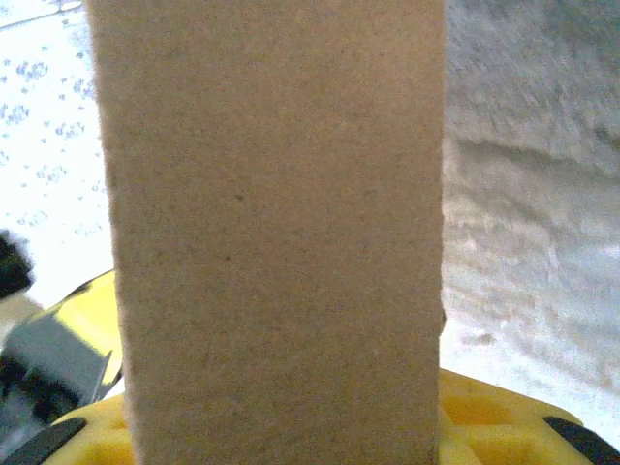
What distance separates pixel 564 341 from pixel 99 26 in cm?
16.3

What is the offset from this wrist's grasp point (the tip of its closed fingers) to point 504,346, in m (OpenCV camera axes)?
(0.084, 0.015, 0.072)

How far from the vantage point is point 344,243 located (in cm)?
5.6

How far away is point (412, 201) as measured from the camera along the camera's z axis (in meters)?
0.056

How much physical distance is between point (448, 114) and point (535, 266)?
0.199 feet

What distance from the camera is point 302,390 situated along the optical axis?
2.26 inches

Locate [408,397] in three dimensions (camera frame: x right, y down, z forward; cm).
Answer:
(1.5, 2.6, 5.8)

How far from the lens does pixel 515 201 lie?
0.123 metres

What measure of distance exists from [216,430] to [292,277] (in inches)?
1.02

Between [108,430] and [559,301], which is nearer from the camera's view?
[108,430]

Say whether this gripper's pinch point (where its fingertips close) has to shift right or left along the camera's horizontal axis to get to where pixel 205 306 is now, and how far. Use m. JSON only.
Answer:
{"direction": "left", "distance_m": 0.016}

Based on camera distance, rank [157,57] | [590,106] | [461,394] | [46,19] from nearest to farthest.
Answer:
[157,57], [461,394], [590,106], [46,19]

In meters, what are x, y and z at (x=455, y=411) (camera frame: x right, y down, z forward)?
(0.028, 0.034, 0.072)

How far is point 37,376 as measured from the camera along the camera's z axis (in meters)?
0.208

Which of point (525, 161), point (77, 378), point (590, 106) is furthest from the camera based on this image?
point (77, 378)

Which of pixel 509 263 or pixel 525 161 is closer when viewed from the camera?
pixel 525 161

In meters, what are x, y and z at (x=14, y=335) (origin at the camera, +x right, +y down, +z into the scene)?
(-0.159, 0.055, 0.200)

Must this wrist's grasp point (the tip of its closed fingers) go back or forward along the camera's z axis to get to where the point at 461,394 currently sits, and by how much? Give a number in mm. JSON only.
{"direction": "back", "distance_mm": 22}

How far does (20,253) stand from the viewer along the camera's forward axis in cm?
25.7

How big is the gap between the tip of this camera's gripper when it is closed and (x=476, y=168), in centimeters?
8.8

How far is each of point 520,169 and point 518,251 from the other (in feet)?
0.105

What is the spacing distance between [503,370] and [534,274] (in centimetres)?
6.6

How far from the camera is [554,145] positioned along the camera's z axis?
0.104m

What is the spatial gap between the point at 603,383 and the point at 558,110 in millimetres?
100

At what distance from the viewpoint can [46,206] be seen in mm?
675

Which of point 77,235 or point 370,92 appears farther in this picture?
point 77,235

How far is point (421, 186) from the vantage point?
5.6cm
